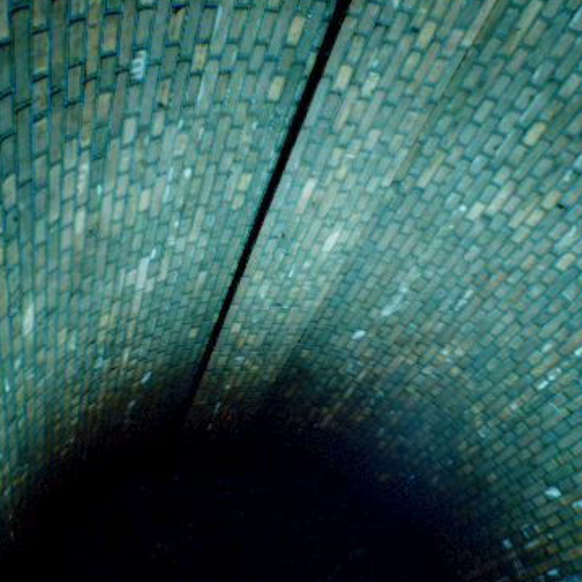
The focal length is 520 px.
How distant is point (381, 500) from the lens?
6.05 meters

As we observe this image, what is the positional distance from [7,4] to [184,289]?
8.15ft

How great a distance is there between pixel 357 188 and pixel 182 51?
1565 millimetres

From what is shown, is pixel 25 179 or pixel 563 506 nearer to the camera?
pixel 25 179

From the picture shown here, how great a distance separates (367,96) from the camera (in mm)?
3151

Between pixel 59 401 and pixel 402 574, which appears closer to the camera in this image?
pixel 59 401

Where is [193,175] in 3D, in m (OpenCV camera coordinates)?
(-0.58, -0.66, 3.12)

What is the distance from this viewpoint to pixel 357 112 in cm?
321

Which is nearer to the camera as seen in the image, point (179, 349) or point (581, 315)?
point (581, 315)

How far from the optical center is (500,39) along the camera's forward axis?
10.5 ft

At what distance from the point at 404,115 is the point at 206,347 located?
256 cm

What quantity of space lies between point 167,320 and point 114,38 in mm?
2328

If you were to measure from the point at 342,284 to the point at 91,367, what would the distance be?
2.15m

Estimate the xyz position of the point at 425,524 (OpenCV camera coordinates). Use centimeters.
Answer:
(150, 263, 563)

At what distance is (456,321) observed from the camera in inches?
178

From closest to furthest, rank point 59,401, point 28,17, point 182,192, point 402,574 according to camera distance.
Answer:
point 28,17
point 182,192
point 59,401
point 402,574

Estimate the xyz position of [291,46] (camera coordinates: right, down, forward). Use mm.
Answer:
(-9, -1270, 2887)

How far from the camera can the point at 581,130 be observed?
346cm

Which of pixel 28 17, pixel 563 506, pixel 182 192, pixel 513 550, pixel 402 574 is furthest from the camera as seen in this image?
pixel 402 574

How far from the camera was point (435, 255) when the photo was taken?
4236 mm

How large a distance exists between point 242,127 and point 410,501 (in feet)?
14.9

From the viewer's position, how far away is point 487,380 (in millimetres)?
4639

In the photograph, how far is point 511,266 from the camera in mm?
4095
